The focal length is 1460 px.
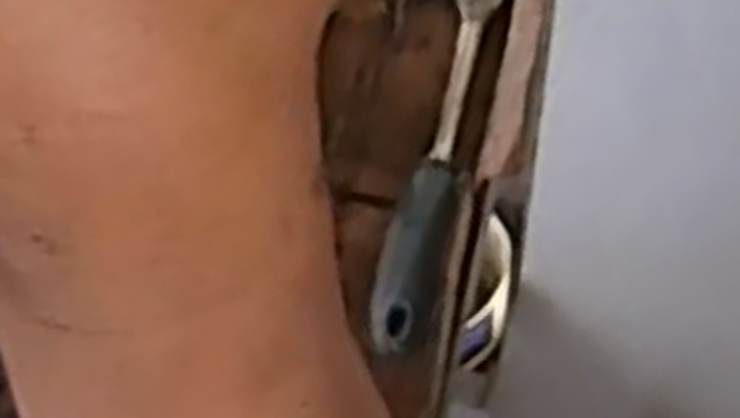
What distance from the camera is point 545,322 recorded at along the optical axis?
1.467 m

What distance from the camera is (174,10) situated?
0.180 metres

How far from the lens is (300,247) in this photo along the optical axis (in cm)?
21.2

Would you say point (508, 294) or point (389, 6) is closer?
point (389, 6)

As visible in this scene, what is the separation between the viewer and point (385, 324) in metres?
0.685

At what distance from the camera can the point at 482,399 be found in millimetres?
1359

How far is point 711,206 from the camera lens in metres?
1.631

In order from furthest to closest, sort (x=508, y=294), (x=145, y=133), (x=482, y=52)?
(x=508, y=294) > (x=482, y=52) > (x=145, y=133)

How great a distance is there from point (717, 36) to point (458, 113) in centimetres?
98.9

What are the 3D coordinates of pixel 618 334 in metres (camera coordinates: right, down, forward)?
(0.274, 0.139, 1.598)

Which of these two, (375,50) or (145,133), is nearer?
(145,133)

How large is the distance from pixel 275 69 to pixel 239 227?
0.022 metres

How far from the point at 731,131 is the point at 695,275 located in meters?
0.173

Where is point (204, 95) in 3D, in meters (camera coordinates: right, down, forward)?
(-0.021, -0.014, 0.189)

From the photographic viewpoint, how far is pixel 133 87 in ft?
0.611

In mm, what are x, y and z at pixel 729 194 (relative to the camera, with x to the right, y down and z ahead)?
(407, -17, 1633)

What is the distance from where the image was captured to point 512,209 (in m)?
1.330

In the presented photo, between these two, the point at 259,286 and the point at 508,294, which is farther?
the point at 508,294

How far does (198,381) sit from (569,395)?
1.243m

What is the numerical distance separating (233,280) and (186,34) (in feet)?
0.124

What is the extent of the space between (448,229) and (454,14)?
5.22 inches

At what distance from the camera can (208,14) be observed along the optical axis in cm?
18.3

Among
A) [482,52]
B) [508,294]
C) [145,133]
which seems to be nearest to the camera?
[145,133]
